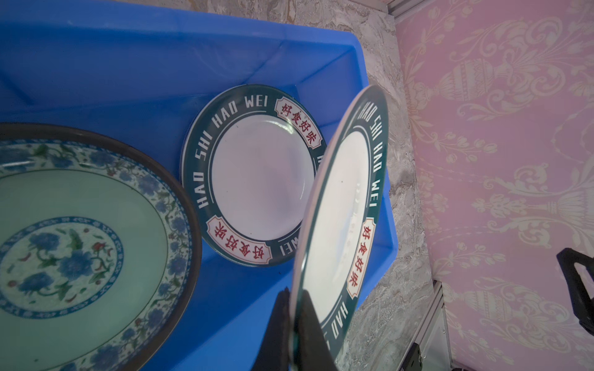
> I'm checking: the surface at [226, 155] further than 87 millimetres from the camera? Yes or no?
Yes
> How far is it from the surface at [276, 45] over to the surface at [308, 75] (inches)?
Roughly 4.1 inches
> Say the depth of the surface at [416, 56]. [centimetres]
Roughly 52.8 centimetres
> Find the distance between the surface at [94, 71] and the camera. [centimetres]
Roughly 11.8 centimetres
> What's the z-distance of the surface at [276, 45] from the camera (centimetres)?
Roughly 16.1 centimetres
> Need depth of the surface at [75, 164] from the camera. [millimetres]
Roughly 126 millimetres
